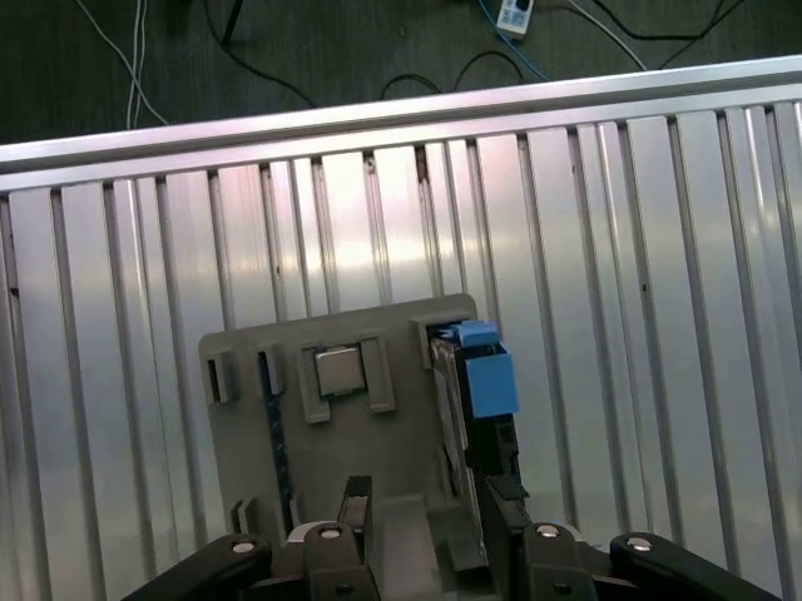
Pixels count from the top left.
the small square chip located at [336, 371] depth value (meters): 0.358
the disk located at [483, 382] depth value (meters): 0.217
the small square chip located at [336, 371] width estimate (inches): 1.3
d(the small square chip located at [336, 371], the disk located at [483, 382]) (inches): 6.4
